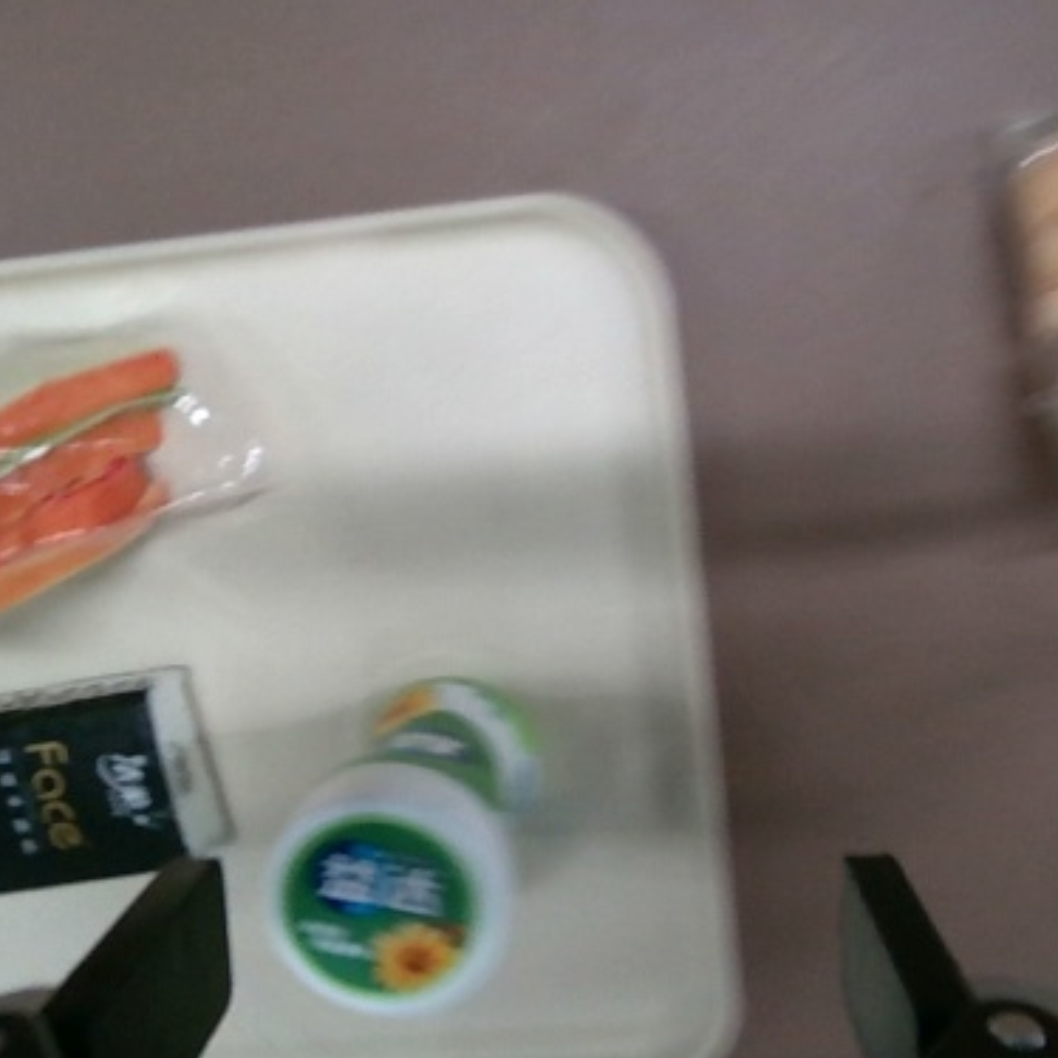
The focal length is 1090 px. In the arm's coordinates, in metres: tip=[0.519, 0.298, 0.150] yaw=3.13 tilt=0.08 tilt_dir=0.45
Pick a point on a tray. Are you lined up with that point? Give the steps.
Tray: pixel (516, 442)
Where the gripper would land: (621, 592)
Error right in the picture ≈ -0.028 m
Error up in the picture ≈ 0.043 m
Picture right, in the arm's axes = (cos(yaw), sin(yaw)) = (cos(3.13), sin(3.13)) = (-1.000, 0.012)
Picture up, in the arm's axes = (-sin(yaw), cos(yaw)) = (-0.012, -1.000)
Move = error right × picture right + error up × picture up = -0.028 × (-1.000, 0.012) + 0.043 × (-0.012, -1.000) = (0.027, -0.043) m
Goal = tip + move = (0.519, 0.298) + (0.027, -0.043) = (0.546, 0.255) m
Distance to move = √(0.027² + (-0.043)²) = 0.051 m
Lined up (within 0.02 m)? 0.051 ≥ 0.02, so no
